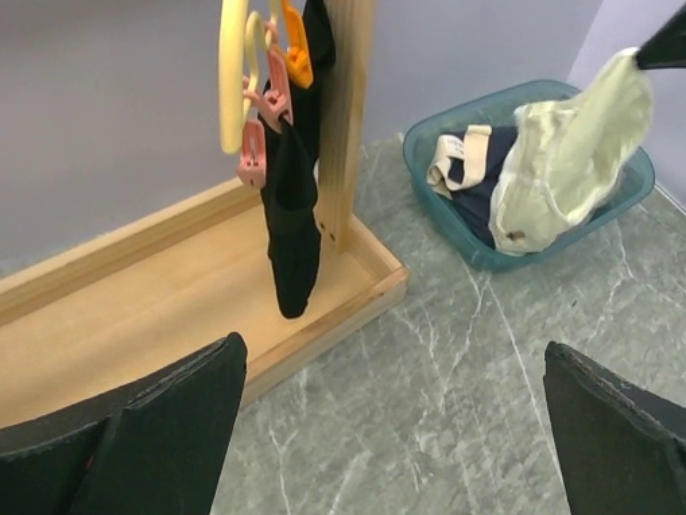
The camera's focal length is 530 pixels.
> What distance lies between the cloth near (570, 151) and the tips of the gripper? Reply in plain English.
Close to 0.397 m.
